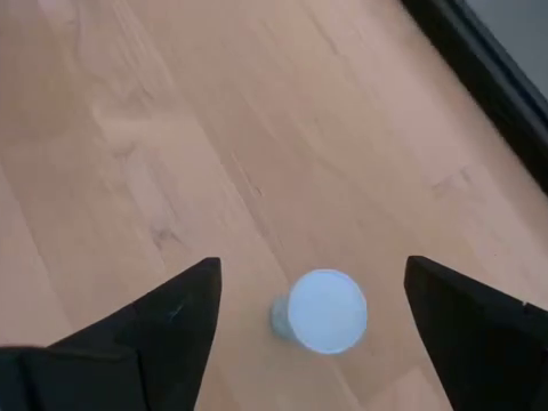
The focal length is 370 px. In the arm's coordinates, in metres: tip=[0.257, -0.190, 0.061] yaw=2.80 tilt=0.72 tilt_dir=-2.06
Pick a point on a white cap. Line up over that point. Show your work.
White cap: pixel (327, 311)
Going straight down, the gripper lands at: (311, 270)
Error right in the picture ~ 0.004 m
Error up in the picture ~ -0.011 m
Picture right, in the arm's axes = (cos(yaw), sin(yaw)) = (cos(2.80), sin(2.80)) = (-0.942, 0.335)
Picture up, in the arm's axes = (-sin(yaw), cos(yaw)) = (-0.335, -0.942)
Move = error right * picture right + error up * picture up = 0.004 * (-0.942, 0.335) + (-0.011) * (-0.335, -0.942) = (0.000, 0.012) m
New position = tip + move = (0.257, -0.190) + (0.000, 0.012) = (0.257, -0.178) m
Length of the move = sqrt(0.000**2 + 0.012**2) = 0.012 m
Lined up to begin with (within 0.02 m)? 0.012 < 0.02, so yes
